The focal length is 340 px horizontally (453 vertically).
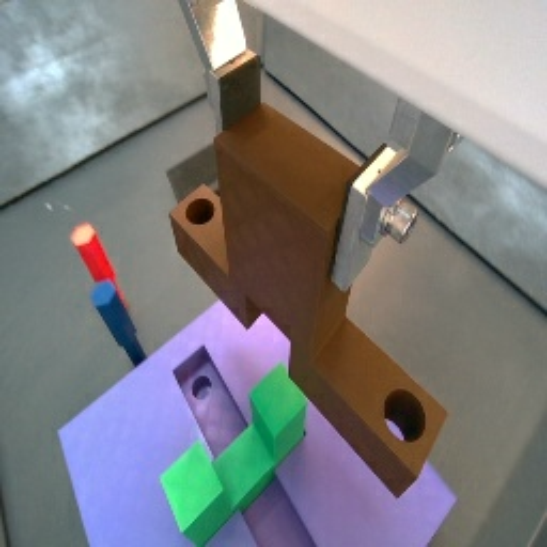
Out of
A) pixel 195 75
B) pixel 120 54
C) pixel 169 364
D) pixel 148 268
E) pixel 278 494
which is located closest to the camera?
pixel 278 494

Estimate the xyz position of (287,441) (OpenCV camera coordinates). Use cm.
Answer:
(1.5, 9.2, 24.7)

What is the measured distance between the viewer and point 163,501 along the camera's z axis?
255 mm

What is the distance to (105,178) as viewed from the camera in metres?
0.526

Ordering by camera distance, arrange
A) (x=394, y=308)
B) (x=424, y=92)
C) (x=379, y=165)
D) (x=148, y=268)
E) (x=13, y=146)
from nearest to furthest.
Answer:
(x=424, y=92) < (x=379, y=165) < (x=394, y=308) < (x=148, y=268) < (x=13, y=146)

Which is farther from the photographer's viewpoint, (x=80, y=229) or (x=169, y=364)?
(x=80, y=229)

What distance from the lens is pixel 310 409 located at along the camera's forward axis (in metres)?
0.285

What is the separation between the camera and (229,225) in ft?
0.573

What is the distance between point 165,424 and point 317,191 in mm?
220

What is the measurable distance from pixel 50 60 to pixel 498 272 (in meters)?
0.678

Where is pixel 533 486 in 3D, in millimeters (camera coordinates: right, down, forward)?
(238, 141, 297)

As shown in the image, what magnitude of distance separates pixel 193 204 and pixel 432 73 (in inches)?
7.91

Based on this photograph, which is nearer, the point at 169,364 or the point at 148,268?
the point at 169,364

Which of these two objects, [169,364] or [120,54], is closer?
[169,364]

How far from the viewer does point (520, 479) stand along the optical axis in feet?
0.983

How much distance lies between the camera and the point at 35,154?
51.3cm

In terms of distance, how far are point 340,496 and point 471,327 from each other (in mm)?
226

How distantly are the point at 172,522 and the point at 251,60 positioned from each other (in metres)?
0.241

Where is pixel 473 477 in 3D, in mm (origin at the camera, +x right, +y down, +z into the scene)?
(188, 138, 302)

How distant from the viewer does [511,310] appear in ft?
1.249

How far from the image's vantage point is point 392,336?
1.224ft

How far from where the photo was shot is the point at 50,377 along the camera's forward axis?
0.368 m

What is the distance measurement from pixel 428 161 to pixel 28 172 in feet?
1.947
